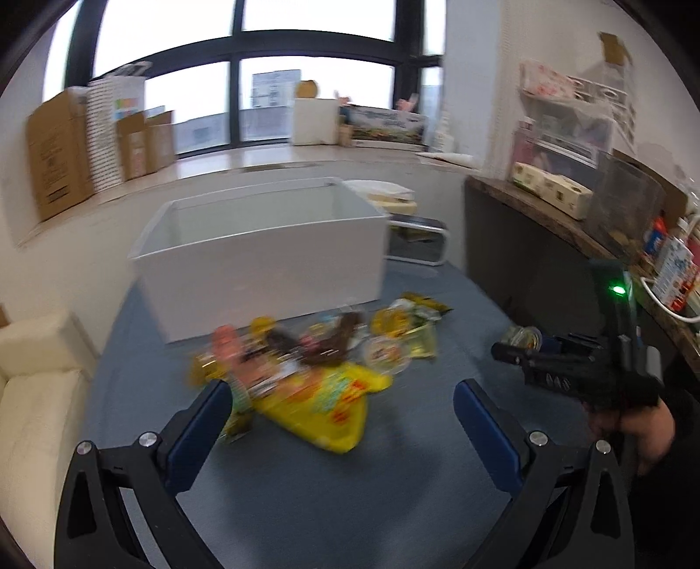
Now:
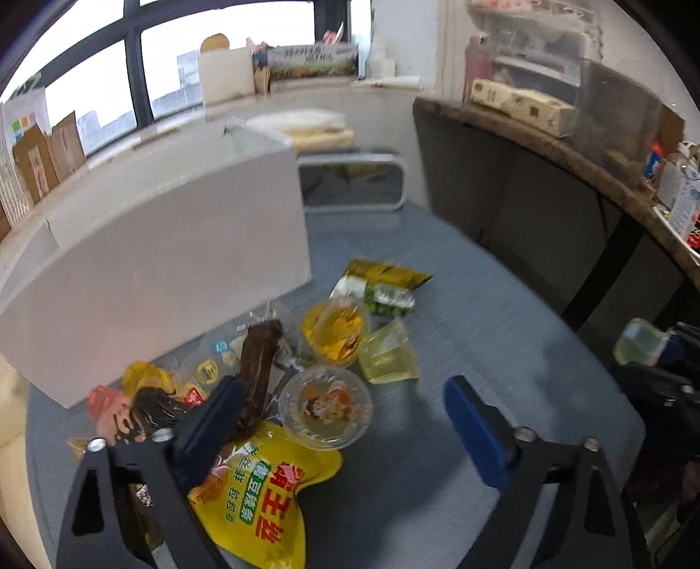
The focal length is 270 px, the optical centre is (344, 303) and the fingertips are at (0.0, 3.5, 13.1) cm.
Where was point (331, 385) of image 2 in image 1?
[388, 345]
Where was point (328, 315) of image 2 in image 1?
[391, 314]
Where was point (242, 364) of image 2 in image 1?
[338, 330]
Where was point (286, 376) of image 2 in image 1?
[362, 341]
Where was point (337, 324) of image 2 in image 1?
[395, 320]
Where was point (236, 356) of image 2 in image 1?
[337, 324]
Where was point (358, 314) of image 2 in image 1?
[407, 318]
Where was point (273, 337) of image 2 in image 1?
[356, 321]
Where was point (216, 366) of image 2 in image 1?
[324, 327]
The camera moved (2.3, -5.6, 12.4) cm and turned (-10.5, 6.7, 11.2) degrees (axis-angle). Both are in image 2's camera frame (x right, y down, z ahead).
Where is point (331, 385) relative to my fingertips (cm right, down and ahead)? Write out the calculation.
Same point in image 1: (388, 345)
Lens distortion: small
With the camera's turn undone = (388, 345) rotated by (10.5, -6.7, -11.2) degrees = (358, 289)
Shift in y = 289 - 385 = -96 px
Pixels from centre = 289 - 303 = -14 px
Depth = (focal length * move down - pixels from centre * move ahead) / shift = (270 * (-5.6) - (-14) * 12.4) / (-96) = (-1512 - (-173.6)) / (-96) = -1338.4 / (-96) = 13.9 cm
Right of the camera = (x - centre x) * depth / focal length = (331 - 344) * 13.9 / 270 = -0.7 cm
Down from the camera = (y - centre y) * depth / focal length = (385 - 303) * 13.9 / 270 = 4.2 cm
Offset = (right, down, depth) - fingertips = (-0.7, 4.2, 13.9) - (0.0, 3.5, 13.1) = (-0.7, 0.7, 0.8) cm
Would the fingertips close on that exact spot? maybe
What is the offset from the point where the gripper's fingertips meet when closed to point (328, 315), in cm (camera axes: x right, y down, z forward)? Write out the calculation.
Same point in image 1: (391, 314)
Lens distortion: small
With the camera's turn undone = (391, 314) rotated by (10.5, -6.7, -11.2) degrees = (356, 258)
Shift in y = 258 - 315 = -57 px
Pixels from centre = 258 - 303 = -45 px
Depth = (focal length * move down - pixels from centre * move ahead) / shift = (270 * (-5.6) - (-45) * 12.4) / (-57) = (-1512 - (-558)) / (-57) = -954 / (-57) = 16.7 cm
Right of the camera = (x - centre x) * depth / focal length = (328 - 344) * 16.7 / 270 = -1.0 cm
Down from the camera = (y - centre y) * depth / focal length = (315 - 303) * 16.7 / 270 = 0.7 cm
Offset = (right, down, depth) - fingertips = (-1.0, 0.7, 16.7) - (0.0, 3.5, 13.1) = (-1.0, -2.8, 3.6) cm
Would the fingertips close on that exact spot? no
